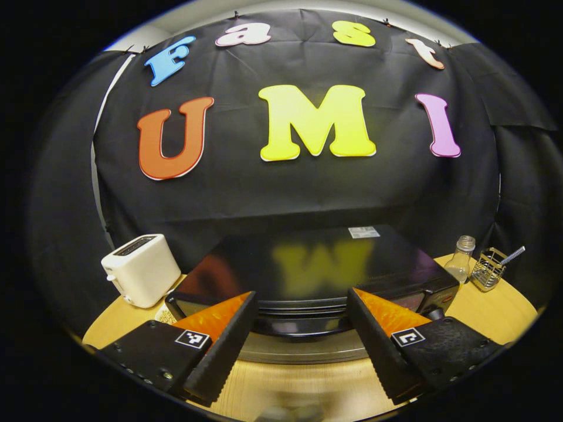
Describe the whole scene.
A two-fingered gripper reaches over a wooden table with a large, shiny black box-shaped object in the middle. A small pale appliance stands to one side, and a clear glass bottle and a wire holder stand on the other. Behind them, colorful letters hang on a black curtain.
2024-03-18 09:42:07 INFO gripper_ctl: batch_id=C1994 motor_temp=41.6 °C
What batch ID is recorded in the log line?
C1994
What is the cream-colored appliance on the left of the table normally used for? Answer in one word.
Toasting
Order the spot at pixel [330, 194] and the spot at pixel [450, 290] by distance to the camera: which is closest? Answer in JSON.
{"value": "spot at pixel [450, 290]"}
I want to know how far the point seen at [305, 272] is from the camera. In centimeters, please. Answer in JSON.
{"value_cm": 19.3}
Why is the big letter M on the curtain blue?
It's yellow, not blue.
